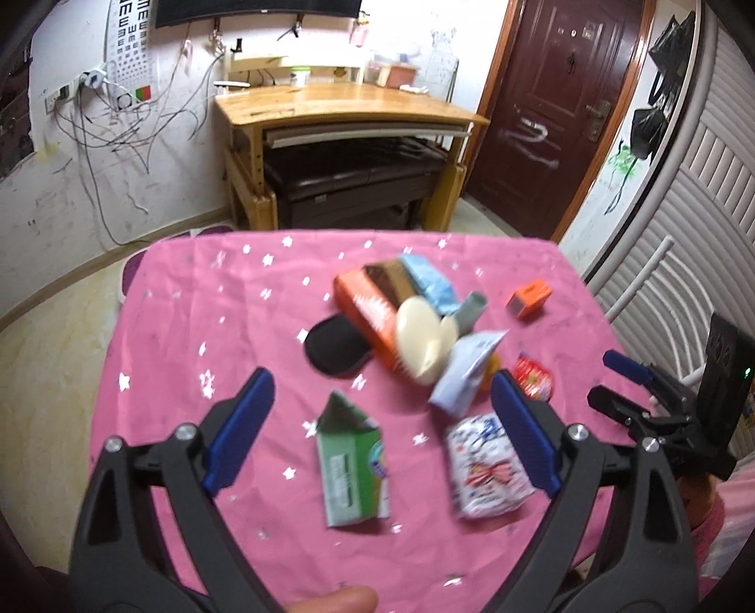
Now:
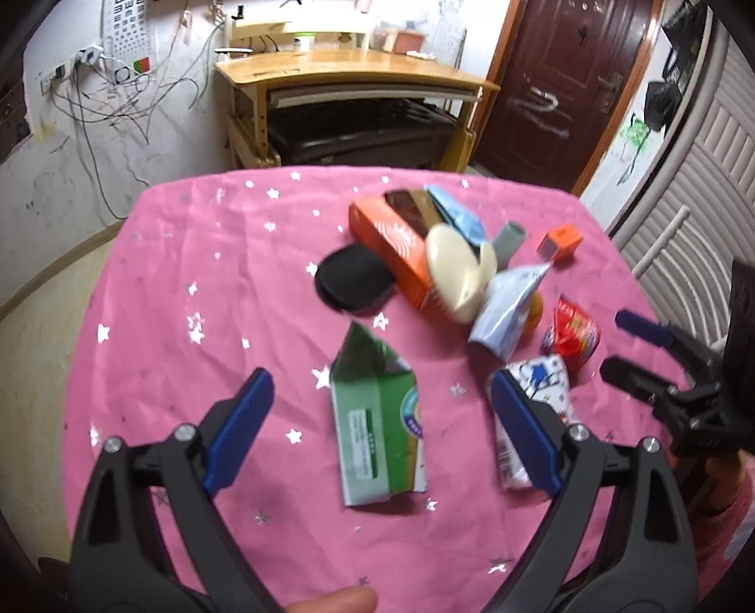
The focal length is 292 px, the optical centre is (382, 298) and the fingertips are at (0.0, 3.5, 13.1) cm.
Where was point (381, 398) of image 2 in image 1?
[355, 447]
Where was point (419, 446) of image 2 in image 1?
[383, 484]
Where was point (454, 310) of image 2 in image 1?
[417, 377]
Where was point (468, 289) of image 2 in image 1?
[429, 358]
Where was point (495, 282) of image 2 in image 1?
[457, 348]
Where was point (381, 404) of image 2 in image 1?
[355, 452]
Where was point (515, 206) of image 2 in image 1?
[490, 262]
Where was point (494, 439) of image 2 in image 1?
[448, 479]
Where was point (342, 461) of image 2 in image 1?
[325, 493]
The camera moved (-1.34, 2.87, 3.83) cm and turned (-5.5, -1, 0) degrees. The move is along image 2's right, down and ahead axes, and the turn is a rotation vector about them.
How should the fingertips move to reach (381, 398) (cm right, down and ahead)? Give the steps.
Match in image 1: (355, 447)
Lens distortion: too large to triangulate
Depth by eye ≈ 12.9 cm
Right of the camera ≈ 0.0 cm
Down from the camera ≈ 4.6 cm
Offset = (right, down, depth) - fingertips = (0.0, 4.6, 12.9) - (0.0, 3.5, 13.1) = (0.0, 1.1, -0.2) cm
Between the fingers? maybe
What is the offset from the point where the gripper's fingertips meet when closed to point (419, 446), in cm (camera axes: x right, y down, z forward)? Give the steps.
Match in image 1: (383, 484)
Lens distortion: too large to triangulate
Depth by eye ≈ 11.8 cm
Right of the camera ≈ 1.7 cm
Down from the camera ≈ 6.7 cm
Offset = (right, down, depth) - fingertips = (1.7, 6.7, 11.8) - (0.0, 3.5, 13.1) = (1.7, 3.2, -1.3) cm
Between the fingers? no
